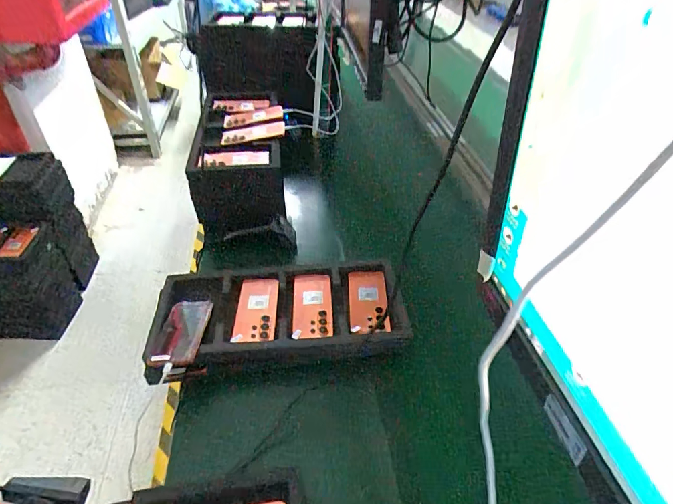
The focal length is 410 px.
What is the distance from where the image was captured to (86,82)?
2.40m

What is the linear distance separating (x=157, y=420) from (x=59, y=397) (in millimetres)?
347

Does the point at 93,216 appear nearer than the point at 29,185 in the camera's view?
No

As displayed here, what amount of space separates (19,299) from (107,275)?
18.26 inches

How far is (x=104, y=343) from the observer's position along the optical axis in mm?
1718

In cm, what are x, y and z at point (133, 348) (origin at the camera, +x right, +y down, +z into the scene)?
(-84.4, 40.2, 172.3)

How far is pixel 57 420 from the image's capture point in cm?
143.2

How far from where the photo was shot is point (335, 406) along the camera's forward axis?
2.472ft

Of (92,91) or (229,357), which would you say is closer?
(229,357)

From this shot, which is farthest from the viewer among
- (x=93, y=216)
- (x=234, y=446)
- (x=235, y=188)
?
(x=93, y=216)

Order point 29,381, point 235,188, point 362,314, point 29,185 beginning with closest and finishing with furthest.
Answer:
point 362,314 → point 235,188 → point 29,381 → point 29,185

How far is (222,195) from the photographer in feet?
3.40

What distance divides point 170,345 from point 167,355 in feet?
0.11

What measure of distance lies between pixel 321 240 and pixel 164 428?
89.6 cm

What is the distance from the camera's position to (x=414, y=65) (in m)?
0.66

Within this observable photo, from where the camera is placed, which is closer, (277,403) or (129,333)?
(277,403)

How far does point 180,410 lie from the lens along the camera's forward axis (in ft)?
2.40

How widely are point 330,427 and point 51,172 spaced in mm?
1664

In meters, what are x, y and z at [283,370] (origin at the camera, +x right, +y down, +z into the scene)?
(-0.098, 0.219, 0.763)

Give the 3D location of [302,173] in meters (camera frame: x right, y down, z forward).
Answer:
(-0.113, -0.257, 1.356)

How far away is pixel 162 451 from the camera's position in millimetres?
1488

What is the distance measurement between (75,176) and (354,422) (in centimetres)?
246.7

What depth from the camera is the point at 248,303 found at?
0.86m
